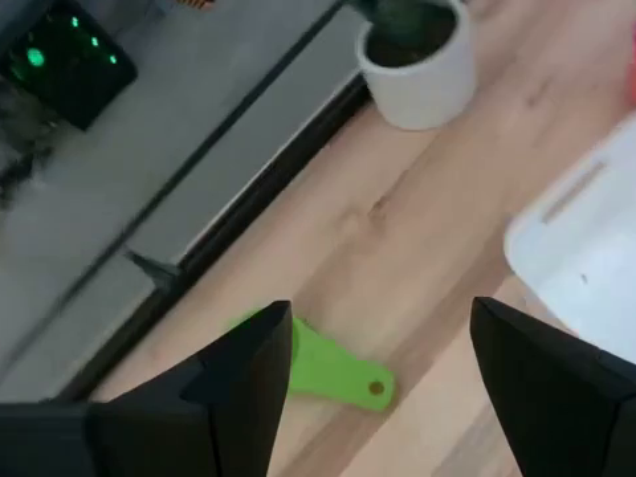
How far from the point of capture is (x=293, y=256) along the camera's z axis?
0.396 meters

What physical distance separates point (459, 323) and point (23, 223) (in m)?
2.735

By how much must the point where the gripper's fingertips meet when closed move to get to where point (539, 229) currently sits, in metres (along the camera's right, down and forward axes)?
(0.124, -0.026, 0.154)

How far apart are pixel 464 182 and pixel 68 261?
218.1 centimetres

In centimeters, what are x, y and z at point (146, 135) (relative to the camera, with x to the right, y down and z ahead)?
(-91.0, -54.6, 232.9)

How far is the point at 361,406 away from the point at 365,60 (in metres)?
0.278

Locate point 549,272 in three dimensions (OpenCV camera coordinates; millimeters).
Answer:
(161, 24, 290)

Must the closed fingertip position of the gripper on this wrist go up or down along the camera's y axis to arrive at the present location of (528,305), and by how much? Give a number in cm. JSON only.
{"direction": "down", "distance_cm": 2.6}

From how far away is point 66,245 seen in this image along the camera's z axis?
2164 mm

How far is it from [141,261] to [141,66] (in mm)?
2705

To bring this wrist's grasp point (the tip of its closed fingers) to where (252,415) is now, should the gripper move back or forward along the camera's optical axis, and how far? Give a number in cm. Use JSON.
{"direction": "back", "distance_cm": 3.3}

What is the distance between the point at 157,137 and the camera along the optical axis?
2.286 metres

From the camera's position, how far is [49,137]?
278.6cm

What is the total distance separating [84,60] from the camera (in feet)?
8.529

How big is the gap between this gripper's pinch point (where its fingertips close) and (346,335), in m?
0.237

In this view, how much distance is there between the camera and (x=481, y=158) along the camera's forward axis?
1.185 feet

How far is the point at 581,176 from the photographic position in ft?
0.814

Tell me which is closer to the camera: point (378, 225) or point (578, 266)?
point (578, 266)

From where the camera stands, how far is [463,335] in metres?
0.301

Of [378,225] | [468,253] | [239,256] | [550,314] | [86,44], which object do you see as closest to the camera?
[550,314]

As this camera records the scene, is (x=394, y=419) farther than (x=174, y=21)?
No

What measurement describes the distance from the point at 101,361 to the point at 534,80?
486 millimetres

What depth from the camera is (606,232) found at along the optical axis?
0.946 ft

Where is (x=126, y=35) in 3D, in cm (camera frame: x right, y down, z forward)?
(-131.7, -140.3, 302.0)

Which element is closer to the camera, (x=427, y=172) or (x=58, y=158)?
(x=427, y=172)

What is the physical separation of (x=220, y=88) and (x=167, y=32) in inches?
35.14

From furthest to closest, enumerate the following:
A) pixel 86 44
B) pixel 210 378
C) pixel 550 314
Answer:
pixel 86 44 → pixel 550 314 → pixel 210 378
